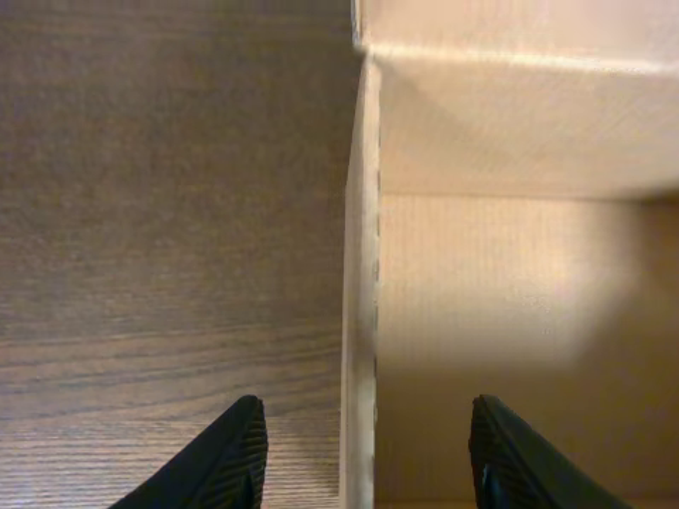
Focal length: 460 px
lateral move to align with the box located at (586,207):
0.099 meters right
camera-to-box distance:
0.214 meters
